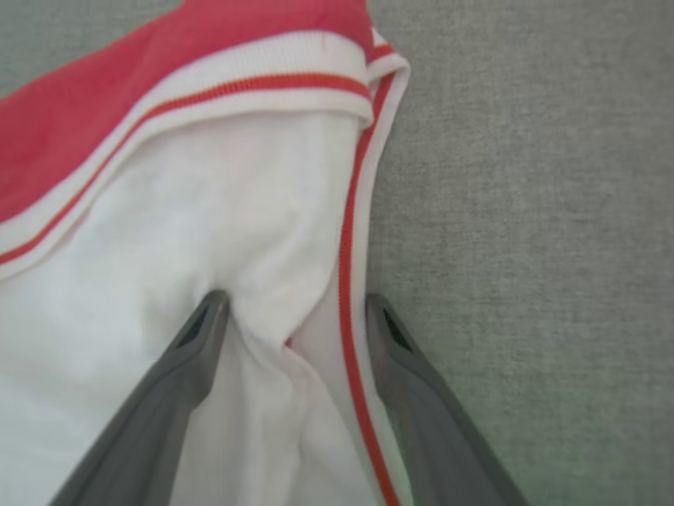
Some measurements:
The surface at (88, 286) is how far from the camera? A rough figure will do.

10cm

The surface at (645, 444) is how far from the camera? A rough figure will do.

9cm

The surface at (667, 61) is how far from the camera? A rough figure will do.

11cm

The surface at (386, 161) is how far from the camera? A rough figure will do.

11cm

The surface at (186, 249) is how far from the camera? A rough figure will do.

10cm

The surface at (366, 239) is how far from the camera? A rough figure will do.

10cm

